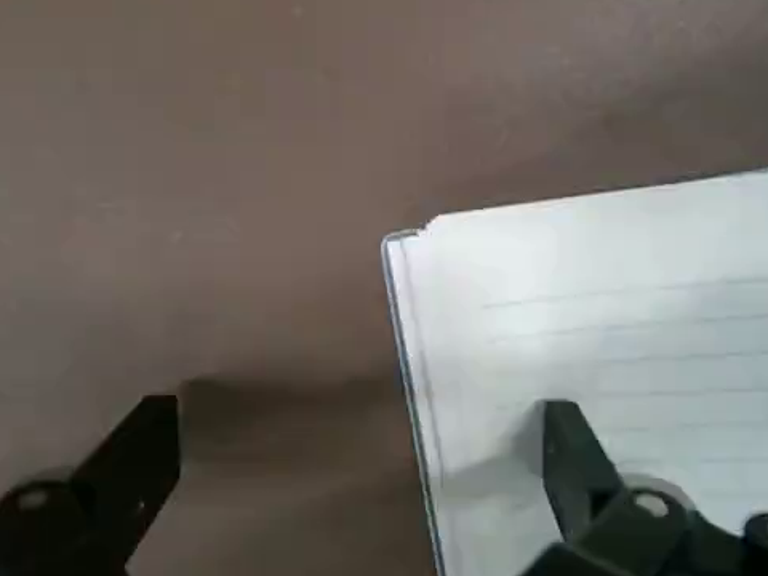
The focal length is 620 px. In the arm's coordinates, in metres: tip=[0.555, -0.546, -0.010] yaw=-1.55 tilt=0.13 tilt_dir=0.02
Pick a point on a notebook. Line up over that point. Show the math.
Notebook: pixel (719, 317)
Going straight down, the gripper lands at: (363, 406)
Offset right in the image ~ 0.082 m
Offset up in the image ~ 0.025 m
Image right, in the arm's axes = (cos(yaw), sin(yaw)) = (cos(-1.55), sin(-1.55)) = (0.021, -1.000)
Image up, in the arm's axes = (-sin(yaw), cos(yaw)) = (1.000, 0.021)
Move = offset right * image right + offset up * image up = 0.082 * (0.021, -1.000) + 0.025 * (1.000, 0.021) = (0.027, -0.081) m
Goal = tip + move = (0.555, -0.546) + (0.027, -0.081) = (0.582, -0.627) m
Length of the move = sqrt(0.027**2 + (-0.081)**2) = 0.085 m
Already lined up (within 0.02 m)? 0.085 >= 0.02, so no
